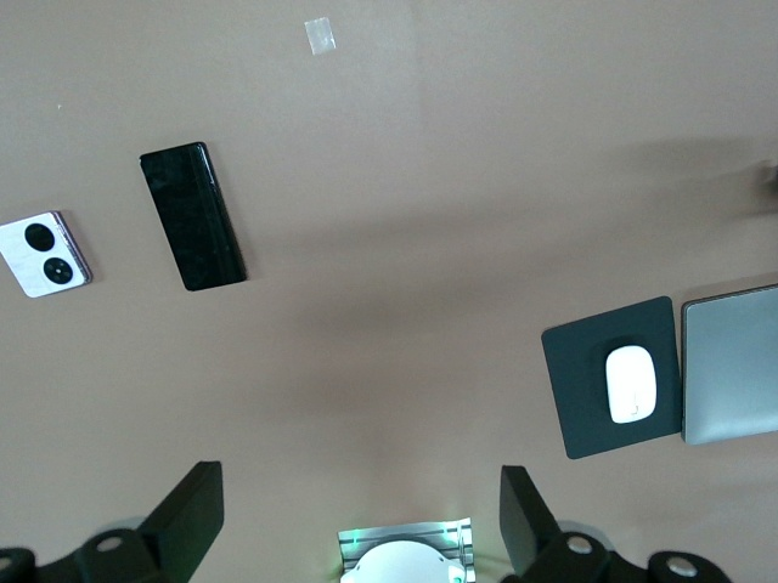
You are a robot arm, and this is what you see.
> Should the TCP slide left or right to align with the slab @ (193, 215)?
left
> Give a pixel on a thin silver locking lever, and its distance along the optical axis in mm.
thin silver locking lever not visible
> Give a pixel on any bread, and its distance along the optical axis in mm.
bread not found
